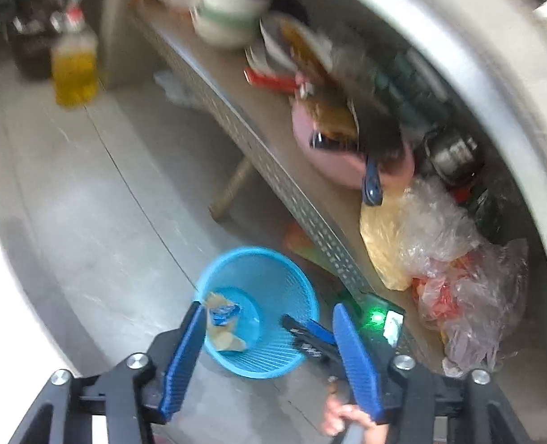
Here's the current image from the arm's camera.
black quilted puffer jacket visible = No
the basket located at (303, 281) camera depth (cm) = 56
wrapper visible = Yes
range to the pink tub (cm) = 44
